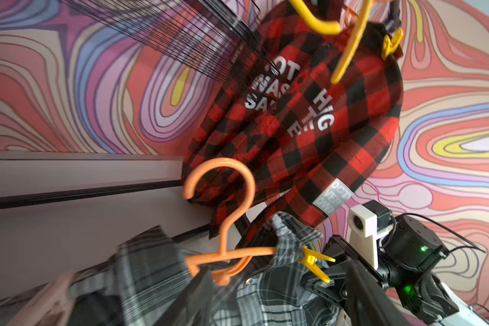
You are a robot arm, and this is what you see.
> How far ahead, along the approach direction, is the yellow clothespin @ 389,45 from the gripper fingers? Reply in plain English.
To be level with the yellow clothespin @ 389,45, the gripper must still advance 0.304 m.
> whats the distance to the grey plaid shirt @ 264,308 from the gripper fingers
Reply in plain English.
Measured from the fingertips, the grey plaid shirt is 0.182 m away.
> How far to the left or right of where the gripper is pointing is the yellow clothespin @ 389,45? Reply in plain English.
The arm's lateral step to align the jaws with the yellow clothespin @ 389,45 is 0.194 m to the right.
